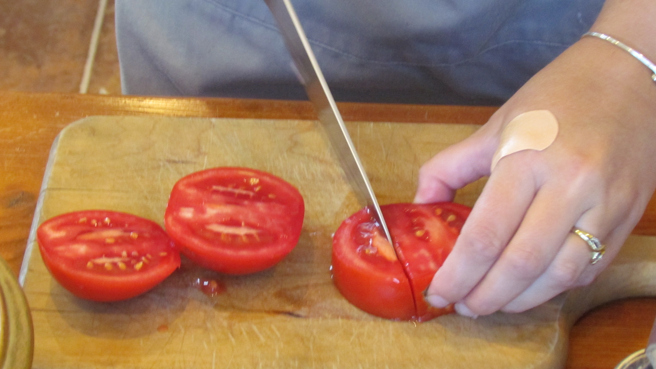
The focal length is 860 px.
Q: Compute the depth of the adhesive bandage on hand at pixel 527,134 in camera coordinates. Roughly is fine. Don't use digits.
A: Forty-one centimetres.
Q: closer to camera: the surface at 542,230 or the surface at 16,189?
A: The surface at 542,230.
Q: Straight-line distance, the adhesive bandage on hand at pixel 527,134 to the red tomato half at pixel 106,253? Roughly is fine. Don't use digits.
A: Twenty-two centimetres.
